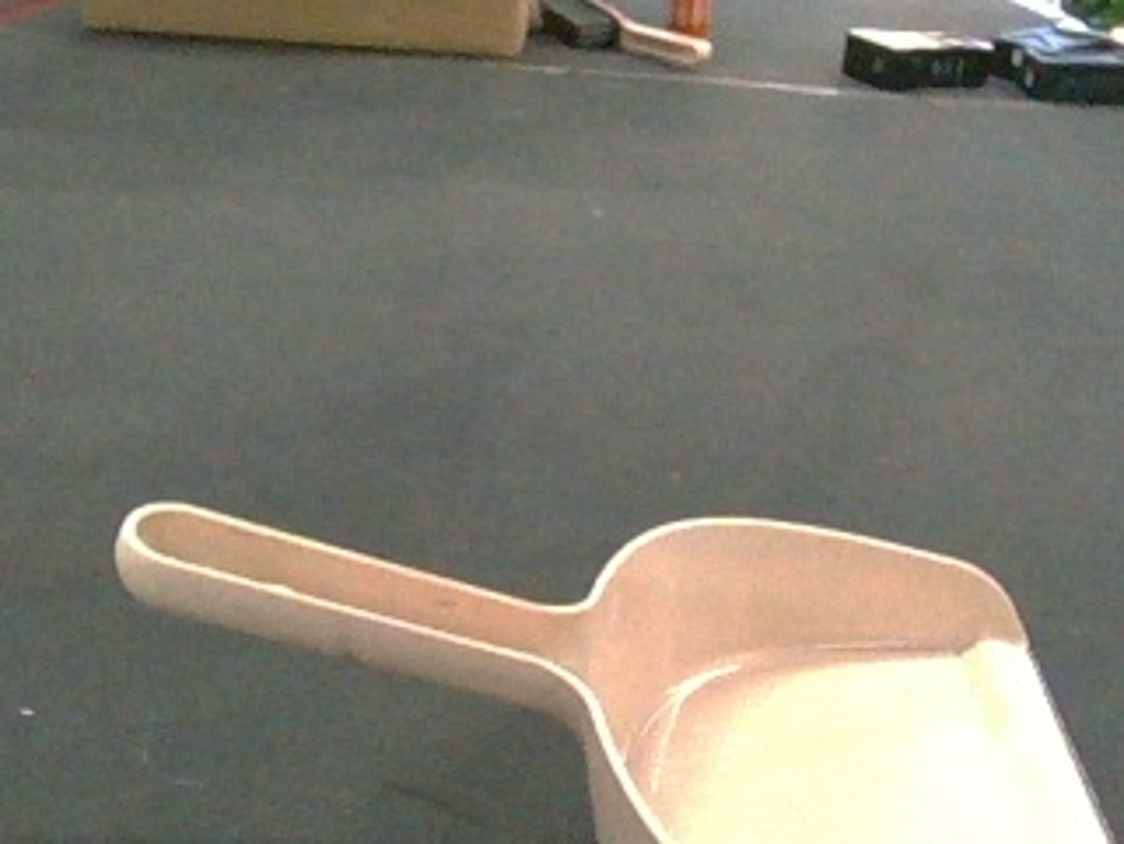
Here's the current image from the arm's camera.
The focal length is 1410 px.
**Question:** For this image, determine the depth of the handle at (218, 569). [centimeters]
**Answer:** About 37.9 centimeters from the camera.

